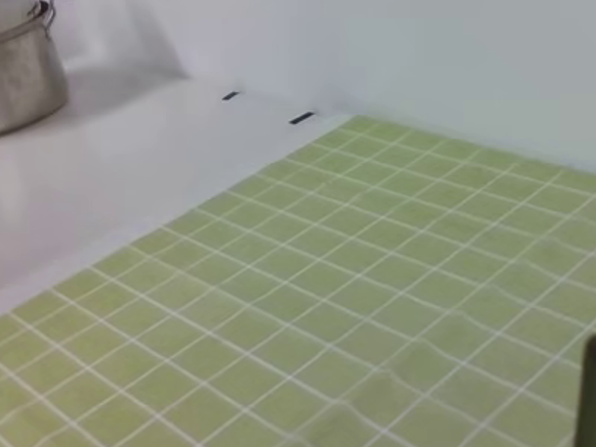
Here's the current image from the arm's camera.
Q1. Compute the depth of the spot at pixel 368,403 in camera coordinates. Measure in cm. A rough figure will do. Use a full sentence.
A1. The spot at pixel 368,403 lies at roughly 59 cm from the camera.

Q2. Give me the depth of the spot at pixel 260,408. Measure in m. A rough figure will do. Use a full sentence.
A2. Measured from the camera, the spot at pixel 260,408 is 0.60 m away.

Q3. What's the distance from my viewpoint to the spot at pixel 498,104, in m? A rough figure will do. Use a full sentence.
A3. The spot at pixel 498,104 appears at a camera distance of 0.85 m.

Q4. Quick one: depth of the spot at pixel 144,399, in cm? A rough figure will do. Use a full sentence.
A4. The depth of the spot at pixel 144,399 is 64 cm.

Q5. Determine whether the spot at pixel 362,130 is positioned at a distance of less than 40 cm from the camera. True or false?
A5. False

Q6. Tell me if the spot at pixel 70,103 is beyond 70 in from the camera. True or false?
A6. False

